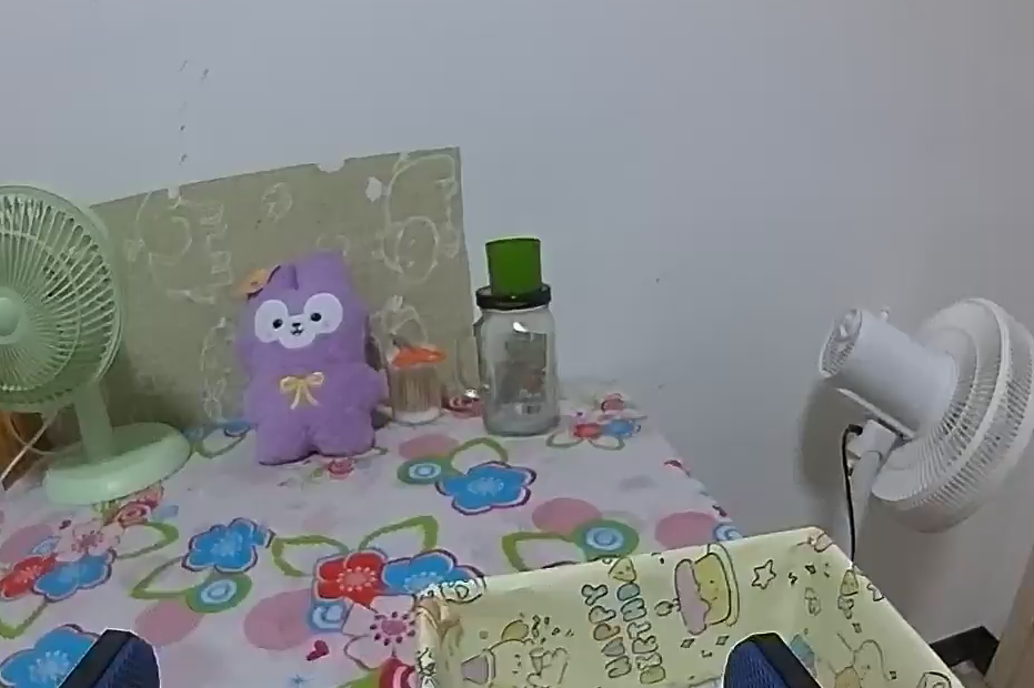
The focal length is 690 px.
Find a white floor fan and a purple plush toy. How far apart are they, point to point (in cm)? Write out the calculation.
White floor fan: pixel (954, 391), depth ≈ 60.8 cm
Purple plush toy: pixel (300, 336), depth ≈ 66.1 cm
Difference across the image ≈ 71.6 cm
Depth difference = 66.1 − 60.8 = 5.3 cm
Total distance = √(difference across the image² + depth difference²) = √(71.6² + 5.3²) = 71.8 cm
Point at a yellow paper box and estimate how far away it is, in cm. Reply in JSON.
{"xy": [645, 626], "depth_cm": 29.9}
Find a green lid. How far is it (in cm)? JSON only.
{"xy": [515, 271], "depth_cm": 61.5}
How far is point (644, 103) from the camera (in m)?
0.679
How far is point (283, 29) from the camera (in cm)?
62.8
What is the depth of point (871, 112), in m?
0.677
